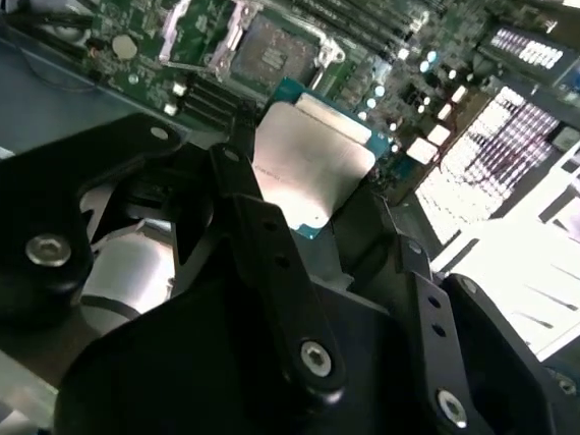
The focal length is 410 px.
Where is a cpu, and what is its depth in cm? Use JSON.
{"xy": [314, 162], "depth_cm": 14.2}
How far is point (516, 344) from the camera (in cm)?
9.3
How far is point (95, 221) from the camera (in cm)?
9.0
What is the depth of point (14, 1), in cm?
32.3
